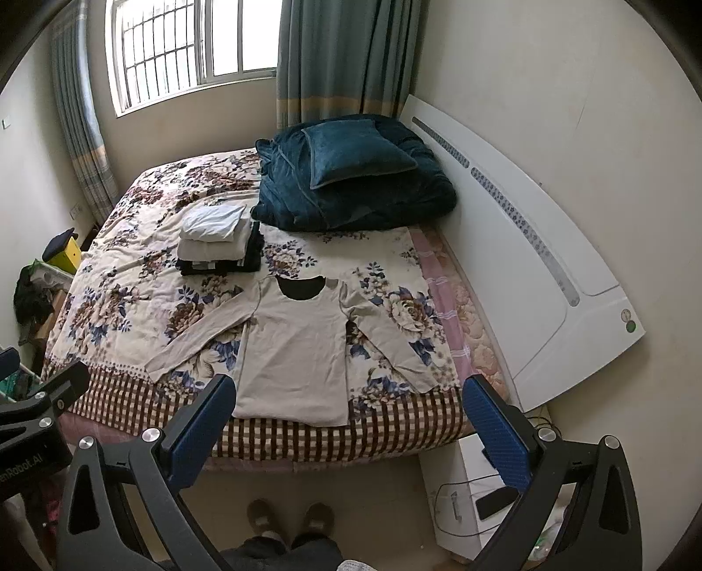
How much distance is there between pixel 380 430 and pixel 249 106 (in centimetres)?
220.0

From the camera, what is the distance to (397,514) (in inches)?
39.51

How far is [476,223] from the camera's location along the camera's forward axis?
3.304ft

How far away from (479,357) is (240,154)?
173.1cm

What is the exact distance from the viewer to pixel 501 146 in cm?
82.5

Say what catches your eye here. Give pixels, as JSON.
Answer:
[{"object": "low white cabinet", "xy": [464, 491]}]

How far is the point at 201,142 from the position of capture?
67.75 inches

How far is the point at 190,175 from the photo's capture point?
52.06 inches

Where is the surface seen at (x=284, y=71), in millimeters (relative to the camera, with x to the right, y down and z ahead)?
(-413, -1389, 1219)

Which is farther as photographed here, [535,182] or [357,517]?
[357,517]

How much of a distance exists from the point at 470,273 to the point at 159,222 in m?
1.464

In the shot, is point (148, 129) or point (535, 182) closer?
point (535, 182)

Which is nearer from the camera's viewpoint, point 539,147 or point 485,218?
point 539,147

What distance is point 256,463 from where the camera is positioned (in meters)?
0.633

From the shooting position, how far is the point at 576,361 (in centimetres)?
56.1

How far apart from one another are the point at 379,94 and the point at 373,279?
1.204 metres

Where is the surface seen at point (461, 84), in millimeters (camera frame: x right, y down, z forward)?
(530, -1029, 939)

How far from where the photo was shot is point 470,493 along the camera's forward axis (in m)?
0.594
